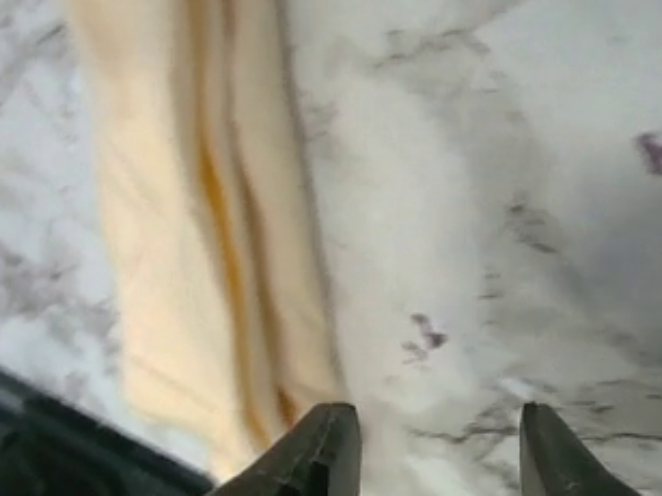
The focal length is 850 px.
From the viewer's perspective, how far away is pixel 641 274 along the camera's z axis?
0.478 ft

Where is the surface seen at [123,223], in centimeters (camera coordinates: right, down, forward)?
(-5.9, -0.7, 26.0)

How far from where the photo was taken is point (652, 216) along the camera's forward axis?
0.139 meters

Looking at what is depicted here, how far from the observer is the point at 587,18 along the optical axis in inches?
5.35

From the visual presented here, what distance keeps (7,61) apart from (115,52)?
0.116 meters

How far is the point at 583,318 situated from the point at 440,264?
0.122 feet

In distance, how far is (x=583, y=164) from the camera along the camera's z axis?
5.79 inches

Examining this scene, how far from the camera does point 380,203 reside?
0.637ft

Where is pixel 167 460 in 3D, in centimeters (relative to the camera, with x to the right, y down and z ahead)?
(-7.0, 9.3, 37.8)

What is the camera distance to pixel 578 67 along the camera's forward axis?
0.140 metres

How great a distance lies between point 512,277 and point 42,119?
20.6 cm

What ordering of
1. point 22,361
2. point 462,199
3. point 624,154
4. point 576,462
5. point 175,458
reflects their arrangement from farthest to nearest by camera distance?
point 22,361
point 175,458
point 462,199
point 624,154
point 576,462

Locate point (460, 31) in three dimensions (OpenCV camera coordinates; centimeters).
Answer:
(2.4, -4.0, 15.7)

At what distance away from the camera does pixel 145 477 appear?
0.401 m

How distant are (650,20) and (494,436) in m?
0.105

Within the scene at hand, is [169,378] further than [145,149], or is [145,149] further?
[169,378]

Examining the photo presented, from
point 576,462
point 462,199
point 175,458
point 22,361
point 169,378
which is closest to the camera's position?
point 576,462

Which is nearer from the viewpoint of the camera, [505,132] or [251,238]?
[505,132]

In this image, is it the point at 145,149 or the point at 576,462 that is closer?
the point at 576,462

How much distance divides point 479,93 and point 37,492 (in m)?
0.406

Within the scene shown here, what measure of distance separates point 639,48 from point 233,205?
0.114 m

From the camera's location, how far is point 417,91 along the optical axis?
17.2cm

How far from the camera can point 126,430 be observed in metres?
0.388
